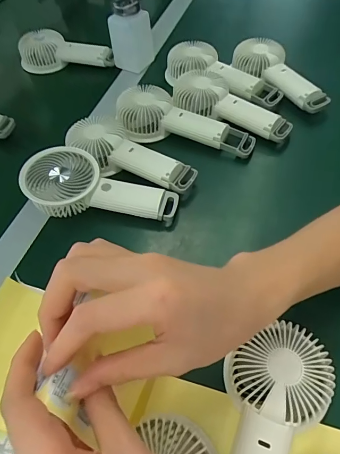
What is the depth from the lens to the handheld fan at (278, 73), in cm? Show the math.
Edge pixels: (237, 44), (330, 102)
Actual span across the line of sight ≈ 16.7 cm
Span in pixels = √((330 − 237)² + (102 − 44)²) = 110 px
Focal length ≈ 350 px
Depth = focal length × actual span / span in pixels = 350 × 16.7 / 110 = 53.1 cm
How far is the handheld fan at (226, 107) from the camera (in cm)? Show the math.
Edge pixels: (173, 85), (292, 128)
Actual span across the line of sight ≈ 18.2 cm
Span in pixels = √((292 − 173)² + (128 − 85)²) = 127 px
Depth = focal length × actual span / span in pixels = 350 × 18.2 / 127 = 50.2 cm
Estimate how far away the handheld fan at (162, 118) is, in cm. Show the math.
Edge pixels: (116, 117), (255, 138)
Actual span across the line of sight ≈ 19.7 cm
Span in pixels = √((255 − 116)² + (138 − 117)²) = 141 px
Depth = focal length × actual span / span in pixels = 350 × 19.7 / 141 = 48.9 cm
